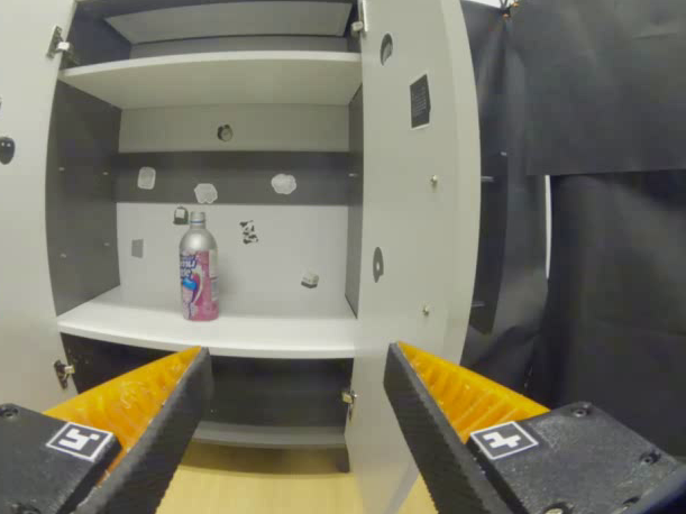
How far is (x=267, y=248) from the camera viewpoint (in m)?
0.704

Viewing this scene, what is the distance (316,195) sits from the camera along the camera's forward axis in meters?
0.696

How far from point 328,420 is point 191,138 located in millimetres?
682

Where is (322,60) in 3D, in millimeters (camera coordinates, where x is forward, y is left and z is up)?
(427, 20, 306)

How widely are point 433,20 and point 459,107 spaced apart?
80mm

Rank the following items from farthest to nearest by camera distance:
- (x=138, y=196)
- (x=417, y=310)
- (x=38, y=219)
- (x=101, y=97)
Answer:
1. (x=138, y=196)
2. (x=101, y=97)
3. (x=38, y=219)
4. (x=417, y=310)

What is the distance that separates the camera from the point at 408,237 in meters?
0.288

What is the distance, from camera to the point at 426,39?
0.692 ft

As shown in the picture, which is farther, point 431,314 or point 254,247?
point 254,247

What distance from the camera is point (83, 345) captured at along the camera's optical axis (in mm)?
499

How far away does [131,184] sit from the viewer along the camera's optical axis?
2.072 feet

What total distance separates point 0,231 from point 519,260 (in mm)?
1233

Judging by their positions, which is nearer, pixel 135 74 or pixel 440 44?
pixel 440 44

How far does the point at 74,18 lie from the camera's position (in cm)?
32.4

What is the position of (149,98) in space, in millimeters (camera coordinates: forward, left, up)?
(546, 362, 336)

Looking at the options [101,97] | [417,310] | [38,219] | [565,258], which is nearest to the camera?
[417,310]

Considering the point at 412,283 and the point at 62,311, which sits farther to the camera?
the point at 62,311

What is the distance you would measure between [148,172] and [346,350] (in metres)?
0.542

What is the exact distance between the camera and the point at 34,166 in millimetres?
345

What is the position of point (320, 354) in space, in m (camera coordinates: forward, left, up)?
(0.482, 0.028, -0.153)

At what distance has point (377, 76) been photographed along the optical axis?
355 mm

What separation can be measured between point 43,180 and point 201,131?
0.344 metres

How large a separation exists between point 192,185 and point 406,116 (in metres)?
0.521
